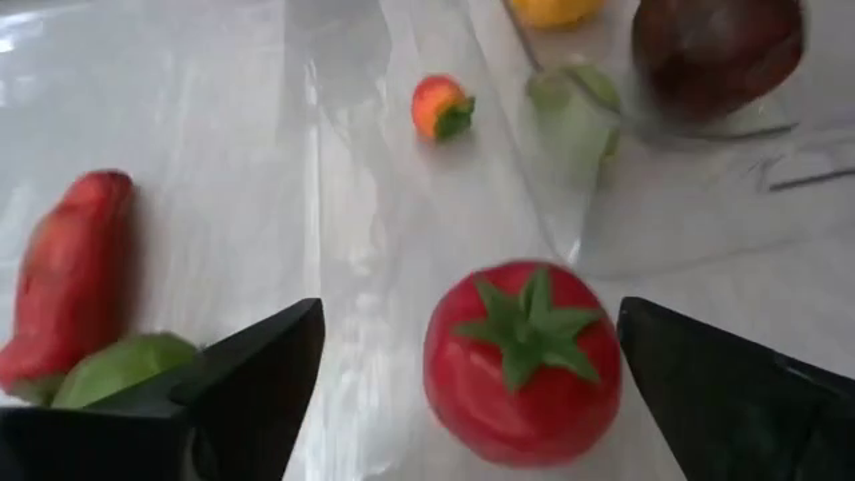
How much up-down offset separates the tomato at (525, 361) from the TCP's approach line in the tool frame in cm? Answer in JSON. Count up as positive.
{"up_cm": -1.3}
Relative to the hand, does the tomato at (525, 361) fall on the left or right? Answer in JSON.
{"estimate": "right"}
